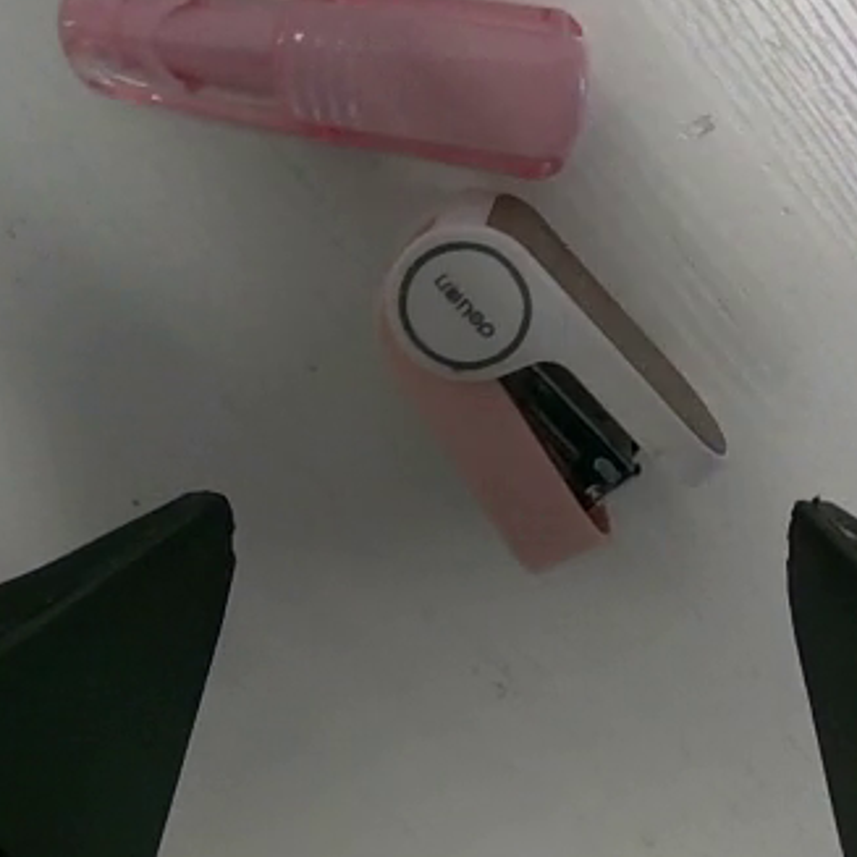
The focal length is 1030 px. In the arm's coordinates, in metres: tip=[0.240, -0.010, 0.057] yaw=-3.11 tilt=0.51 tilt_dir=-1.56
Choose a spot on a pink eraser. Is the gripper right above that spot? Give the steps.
Pink eraser: at (452, 79)
Where the gripper would land: (509, 446)
Gap right in the picture ≈ -0.009 m
Gap up in the picture ≈ 0.059 m
Picture right, in the arm's axes = (cos(yaw), sin(yaw)) = (cos(-3.11), sin(-3.11)) = (-1.000, -0.032)
Picture up, in the arm's axes = (-sin(yaw), cos(yaw)) = (0.032, -1.000)
Move = gap right * picture right + gap up * picture up = -0.009 * (-1.000, -0.032) + 0.059 * (0.032, -1.000) = (0.011, -0.059) m
Goal = tip + move = (0.240, -0.010) + (0.011, -0.059) = (0.251, -0.069) m
Length of the move = sqrt(0.011^2 + (-0.059)^2) = 0.060 m
Lined up (within 0.02 m)? 0.060 >= 0.02, so no
